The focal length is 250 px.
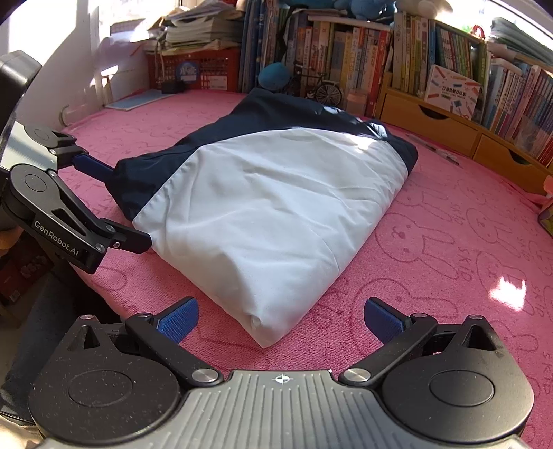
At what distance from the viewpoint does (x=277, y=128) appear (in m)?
0.298

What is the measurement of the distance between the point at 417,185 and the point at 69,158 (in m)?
0.432

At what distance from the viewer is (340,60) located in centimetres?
52.3

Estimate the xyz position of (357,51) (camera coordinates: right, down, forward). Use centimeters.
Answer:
(17.6, -43.8, 47.7)

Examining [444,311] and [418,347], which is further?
[444,311]

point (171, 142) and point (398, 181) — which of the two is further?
point (171, 142)

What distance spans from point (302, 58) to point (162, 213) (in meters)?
0.558

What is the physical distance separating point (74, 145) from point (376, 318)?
0.283 m

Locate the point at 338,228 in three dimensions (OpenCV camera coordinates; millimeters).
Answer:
(43, -7, 199)

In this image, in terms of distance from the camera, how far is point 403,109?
488 millimetres

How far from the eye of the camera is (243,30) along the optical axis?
53.7 centimetres

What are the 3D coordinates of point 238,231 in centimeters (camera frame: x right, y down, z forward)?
(-3.0, -0.5, 18.0)

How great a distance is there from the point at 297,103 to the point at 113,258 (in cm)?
28.7

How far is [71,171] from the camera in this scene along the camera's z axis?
310mm

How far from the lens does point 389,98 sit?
1.607 feet

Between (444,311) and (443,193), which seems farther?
(443,193)

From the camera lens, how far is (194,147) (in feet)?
0.819

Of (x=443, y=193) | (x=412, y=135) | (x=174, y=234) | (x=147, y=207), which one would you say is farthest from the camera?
(x=412, y=135)

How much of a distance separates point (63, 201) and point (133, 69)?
0.789 metres

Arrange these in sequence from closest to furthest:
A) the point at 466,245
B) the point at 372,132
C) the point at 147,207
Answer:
the point at 147,207, the point at 466,245, the point at 372,132

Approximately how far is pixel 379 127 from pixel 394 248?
0.576ft

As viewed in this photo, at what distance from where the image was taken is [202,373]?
0.057 metres

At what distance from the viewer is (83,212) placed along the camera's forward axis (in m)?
0.133
